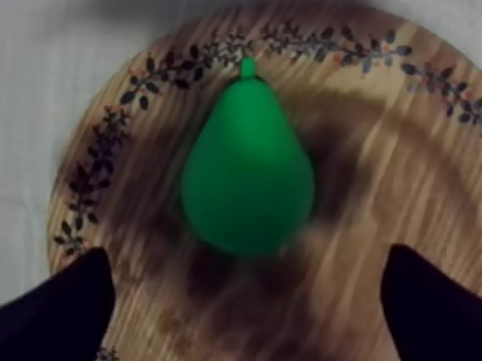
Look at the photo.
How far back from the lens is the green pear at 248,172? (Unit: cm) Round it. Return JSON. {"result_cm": 18}
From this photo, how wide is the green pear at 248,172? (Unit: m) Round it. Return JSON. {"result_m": 0.06}
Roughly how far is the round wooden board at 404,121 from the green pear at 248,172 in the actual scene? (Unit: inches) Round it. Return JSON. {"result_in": 4}
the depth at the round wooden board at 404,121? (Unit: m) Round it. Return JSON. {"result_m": 0.22}
